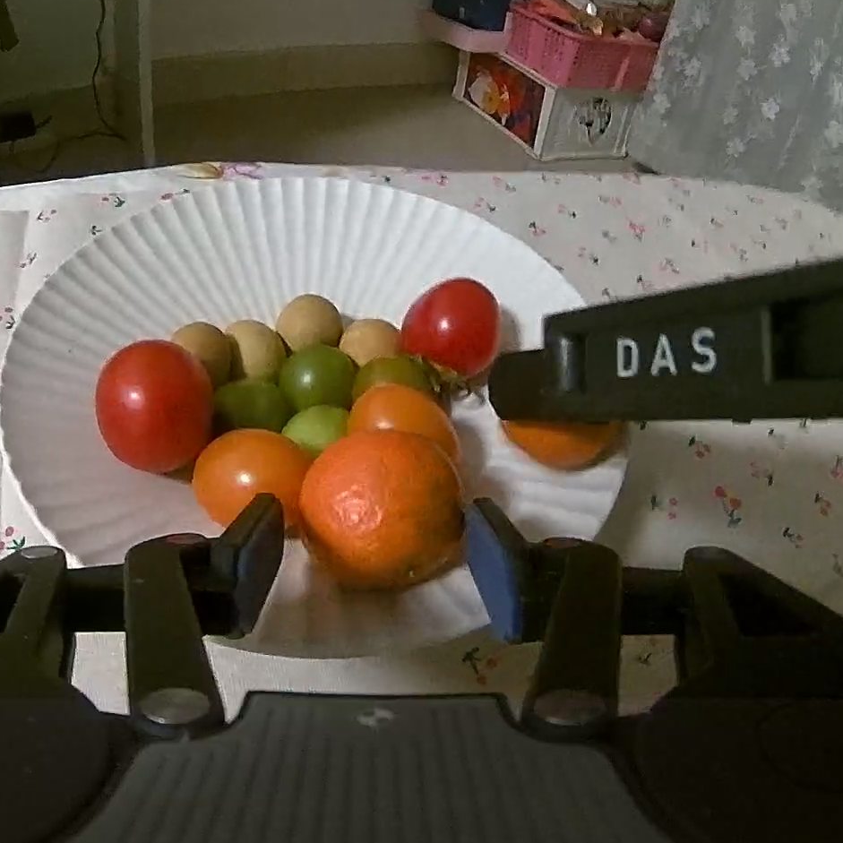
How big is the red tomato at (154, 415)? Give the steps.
True size ≈ 3.8 cm
Endpoints: (154, 340), (154, 472)
Size in pixels = 472 - 340 = 132 px
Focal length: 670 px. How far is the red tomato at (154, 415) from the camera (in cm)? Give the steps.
Depth = focal length * true size / size in pixels = 670 * 3.8 / 132 = 19.3 cm
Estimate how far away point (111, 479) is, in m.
0.187
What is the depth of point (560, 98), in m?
1.106
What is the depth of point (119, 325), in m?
0.236
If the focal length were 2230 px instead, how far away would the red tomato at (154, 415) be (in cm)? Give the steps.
Depth = focal length * true size / size in pixels = 2230 * 3.8 / 132 = 64.2 cm
